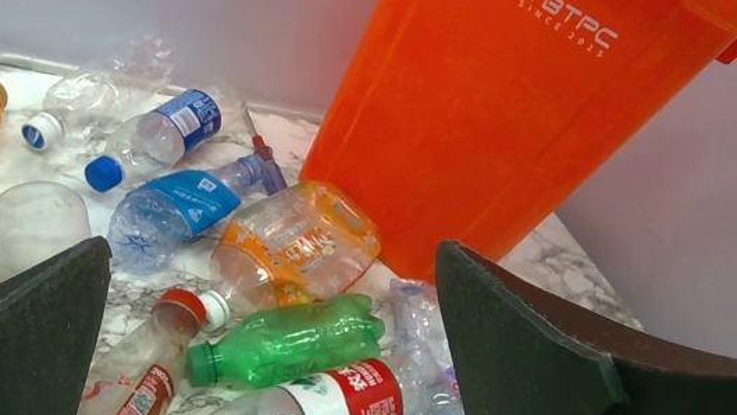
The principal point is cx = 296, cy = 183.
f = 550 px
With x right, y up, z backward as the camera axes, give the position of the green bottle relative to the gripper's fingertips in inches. -0.2, -4.1, -10.5
